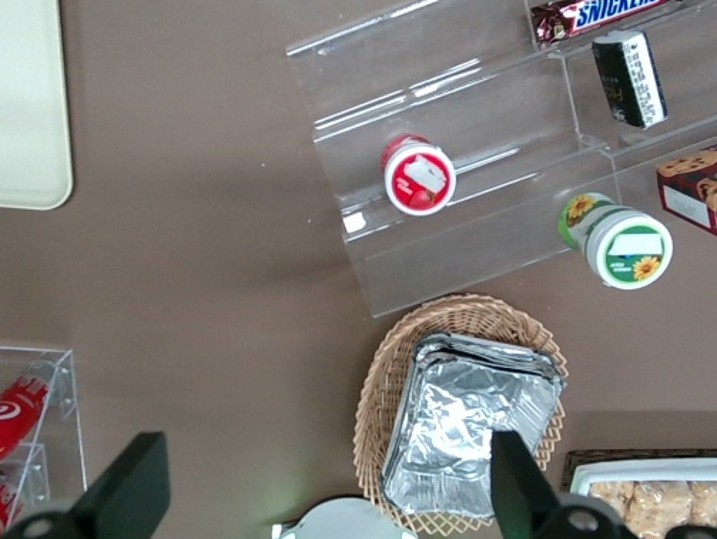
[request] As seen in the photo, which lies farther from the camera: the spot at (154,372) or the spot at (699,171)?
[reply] The spot at (154,372).
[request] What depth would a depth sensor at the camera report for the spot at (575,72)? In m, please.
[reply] Roughly 0.552 m.
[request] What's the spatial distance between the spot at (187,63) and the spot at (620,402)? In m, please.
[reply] Roughly 0.616 m.
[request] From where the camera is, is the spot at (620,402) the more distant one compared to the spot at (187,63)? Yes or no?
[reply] Yes.
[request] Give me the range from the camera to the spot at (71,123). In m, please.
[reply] Roughly 0.557 m.
